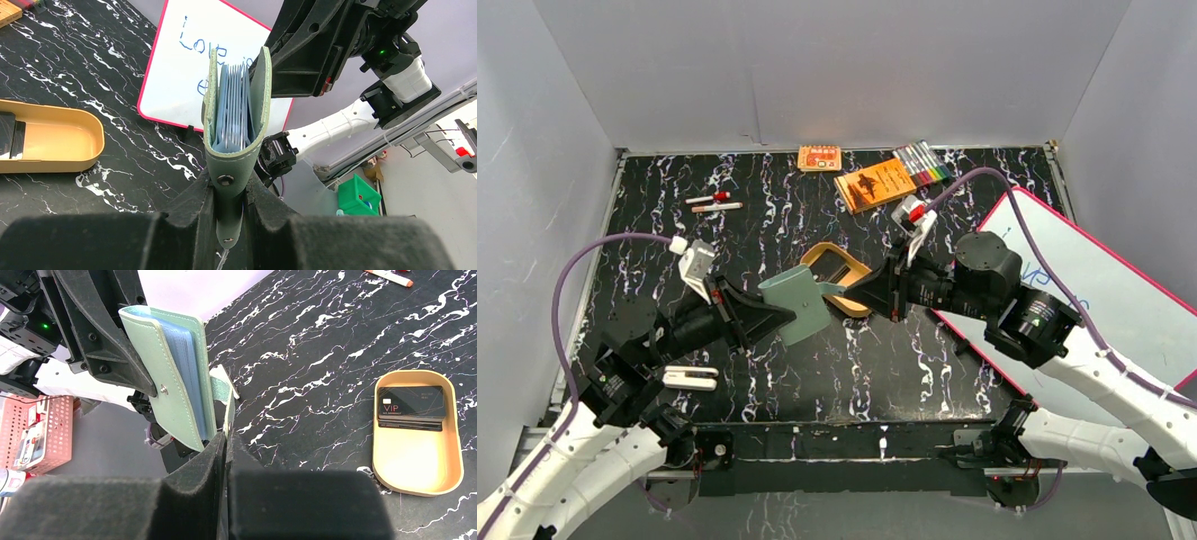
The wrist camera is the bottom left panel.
Question: The tan oval tray located at (419, 467): how long, in m?
Answer: ~0.192 m

Question: What depth does the camera see the tan oval tray located at (419, 467) at, in m?
Answer: ~0.360 m

Question: The tan oval tray located at (419, 467) and the dark credit cards located at (411, 407): distance, in m?
Answer: ~0.091 m

